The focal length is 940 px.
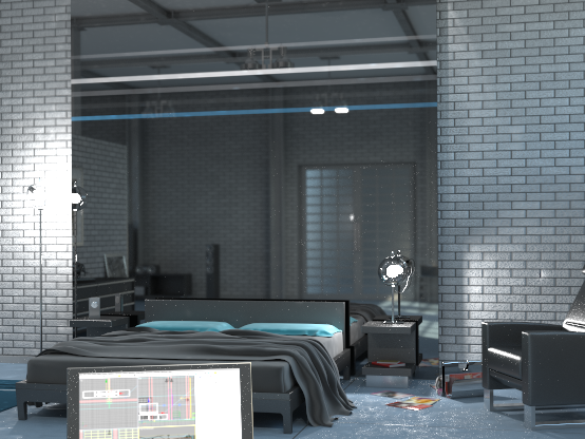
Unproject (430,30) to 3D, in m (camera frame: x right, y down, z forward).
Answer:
(1.17, -1.61, 8.02)

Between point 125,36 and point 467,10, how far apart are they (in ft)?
10.2

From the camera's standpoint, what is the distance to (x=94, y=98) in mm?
8725

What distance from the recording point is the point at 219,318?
8.27 m

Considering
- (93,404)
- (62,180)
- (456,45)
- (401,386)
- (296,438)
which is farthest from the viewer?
(62,180)

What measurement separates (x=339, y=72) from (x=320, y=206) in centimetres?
118

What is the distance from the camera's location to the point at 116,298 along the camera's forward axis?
8.65 m

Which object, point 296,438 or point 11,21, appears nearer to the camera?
point 296,438

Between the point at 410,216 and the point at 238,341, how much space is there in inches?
85.6

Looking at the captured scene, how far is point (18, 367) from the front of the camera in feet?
28.7

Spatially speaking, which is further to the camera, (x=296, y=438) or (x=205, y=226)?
(x=205, y=226)

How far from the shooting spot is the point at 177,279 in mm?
8520

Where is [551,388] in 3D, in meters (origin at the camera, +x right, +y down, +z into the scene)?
(1.65, 1.08, 6.02)

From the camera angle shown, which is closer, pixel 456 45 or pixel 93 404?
pixel 93 404

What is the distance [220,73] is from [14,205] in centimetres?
246

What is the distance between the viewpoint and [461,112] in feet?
26.6

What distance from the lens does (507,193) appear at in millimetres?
8012

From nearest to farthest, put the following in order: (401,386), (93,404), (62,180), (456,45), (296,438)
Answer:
(93,404), (296,438), (401,386), (456,45), (62,180)

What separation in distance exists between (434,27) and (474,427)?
3.55 m

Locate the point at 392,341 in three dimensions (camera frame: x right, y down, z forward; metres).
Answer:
(0.84, 1.03, 7.91)

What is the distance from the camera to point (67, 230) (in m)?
8.94

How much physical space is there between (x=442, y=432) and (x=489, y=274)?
239cm

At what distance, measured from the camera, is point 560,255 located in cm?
791
